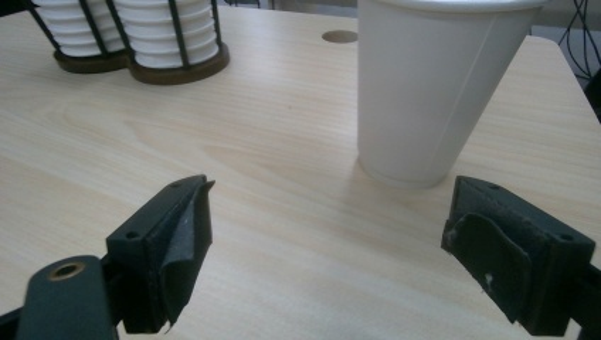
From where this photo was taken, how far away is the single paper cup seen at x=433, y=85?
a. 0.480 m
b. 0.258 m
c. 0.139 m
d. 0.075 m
c
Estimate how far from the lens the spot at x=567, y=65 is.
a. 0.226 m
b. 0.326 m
b
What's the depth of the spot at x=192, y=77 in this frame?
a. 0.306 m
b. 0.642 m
a
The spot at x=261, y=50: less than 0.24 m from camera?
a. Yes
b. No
b
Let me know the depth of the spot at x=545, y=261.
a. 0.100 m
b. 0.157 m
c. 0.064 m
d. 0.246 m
c
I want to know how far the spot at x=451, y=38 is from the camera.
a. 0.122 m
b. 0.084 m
a
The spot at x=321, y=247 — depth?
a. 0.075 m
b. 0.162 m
b
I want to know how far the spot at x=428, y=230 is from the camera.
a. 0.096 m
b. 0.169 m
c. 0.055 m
b
